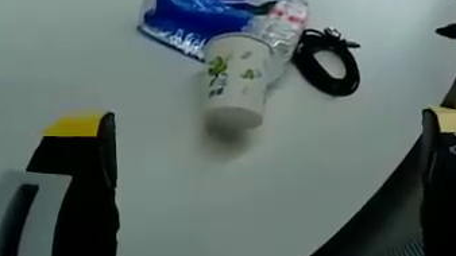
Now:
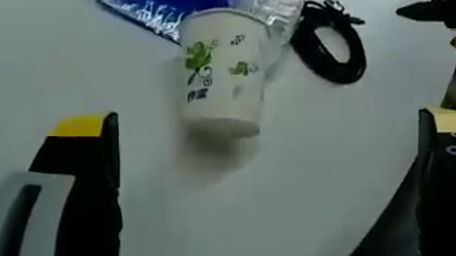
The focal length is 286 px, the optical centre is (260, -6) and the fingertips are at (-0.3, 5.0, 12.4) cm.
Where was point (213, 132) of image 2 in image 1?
[227, 121]
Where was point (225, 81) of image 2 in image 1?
[237, 83]
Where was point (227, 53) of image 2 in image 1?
[238, 64]
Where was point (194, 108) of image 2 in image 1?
[213, 101]
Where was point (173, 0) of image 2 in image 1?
[198, 29]
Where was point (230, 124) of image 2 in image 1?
[239, 113]
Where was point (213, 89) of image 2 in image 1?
[228, 88]
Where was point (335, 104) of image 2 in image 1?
[331, 112]
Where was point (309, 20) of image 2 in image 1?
[309, 46]
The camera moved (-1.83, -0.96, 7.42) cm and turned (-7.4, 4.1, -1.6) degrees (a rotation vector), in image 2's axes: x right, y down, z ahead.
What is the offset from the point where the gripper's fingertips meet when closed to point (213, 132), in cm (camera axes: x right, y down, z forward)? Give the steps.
Match in image 1: (227, 121)
Lens distortion: significant, but it mostly cancels in the depth
Without the rotation = (227, 121) rotated by (7.4, -4.1, 1.6) degrees = (205, 79)
Disparity in y = 79 − 132 = -53 px
Pixels from centre = 79 − (-6) = 85 px
Depth = (focal length × move down − pixels from centre × move ahead) ÷ disparity = (286 × (-0.96) − 85 × 7.42) ÷ (-53) = (-274.56 − 630.7) ÷ (-53) = -905.26 ÷ (-53) = 17.1 cm
Right of the camera ≈ -3.1 cm
Down from the camera ≈ 9.1 cm
From the fingertips = (right, down, depth) − fingertips = (-3.1, 9.1, 17.1) − (-0.3, 5.0, 12.4) = (-2.8, 4.1, 4.7) cm
Between the fingers? no
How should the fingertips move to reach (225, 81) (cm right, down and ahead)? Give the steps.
Match in image 1: (237, 83)
Lens distortion: small
Without the rotation = (237, 83) rotated by (7.4, -4.1, 1.6) degrees = (215, 43)
Disparity in y = 43 − 81 = -38 px
Pixels from centre = 43 − (-6) = 49 px
Depth = (focal length × move down − pixels from centre × move ahead) ÷ disparity = (286 × (-0.96) − 49 × 7.42) ÷ (-38) = (-274.56 − 363.58) ÷ (-38) = -638.14 ÷ (-38) = 16.8 cm
Right of the camera ≈ -2.1 cm
Down from the camera ≈ 5.4 cm
From the fingertips = (right, down, depth) − fingertips = (-2.1, 5.4, 16.8) − (-0.3, 5.0, 12.4) = (-1.8, 0.4, 4.4) cm
Between the fingers? no
